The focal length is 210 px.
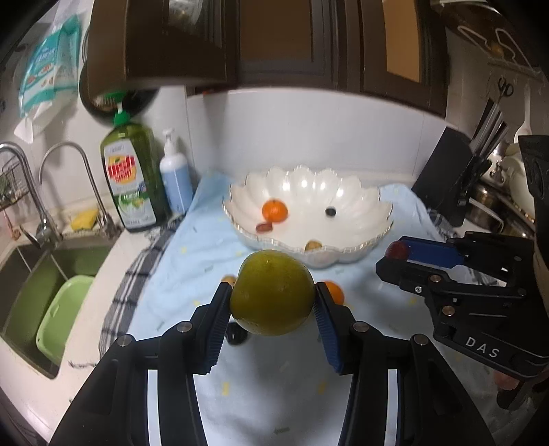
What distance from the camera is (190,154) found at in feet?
1.388

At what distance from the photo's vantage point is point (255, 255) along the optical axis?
0.361 ft

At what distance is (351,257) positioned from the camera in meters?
0.269

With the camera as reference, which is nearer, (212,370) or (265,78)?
(212,370)

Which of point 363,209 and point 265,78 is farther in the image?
point 265,78

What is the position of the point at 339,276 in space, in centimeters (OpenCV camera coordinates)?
(9.7, 6.2, 28.8)

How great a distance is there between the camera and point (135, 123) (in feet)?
0.982

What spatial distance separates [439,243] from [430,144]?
54.5 cm

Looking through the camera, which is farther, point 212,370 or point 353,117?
point 353,117

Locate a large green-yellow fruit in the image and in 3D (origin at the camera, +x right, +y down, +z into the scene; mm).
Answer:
(272, 296), at (0, 29, 93)

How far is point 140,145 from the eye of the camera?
30.2 centimetres

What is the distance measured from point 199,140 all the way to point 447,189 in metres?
0.581

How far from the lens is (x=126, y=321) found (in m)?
0.216

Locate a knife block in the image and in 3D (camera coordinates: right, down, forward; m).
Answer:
(445, 178), at (0.410, -0.130, 0.359)

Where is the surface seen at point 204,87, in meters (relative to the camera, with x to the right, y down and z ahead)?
(-0.144, -0.310, 0.355)

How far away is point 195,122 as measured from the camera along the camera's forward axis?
380mm

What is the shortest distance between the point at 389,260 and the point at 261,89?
1.318 feet

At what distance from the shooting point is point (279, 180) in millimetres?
449

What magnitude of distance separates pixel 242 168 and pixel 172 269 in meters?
0.273
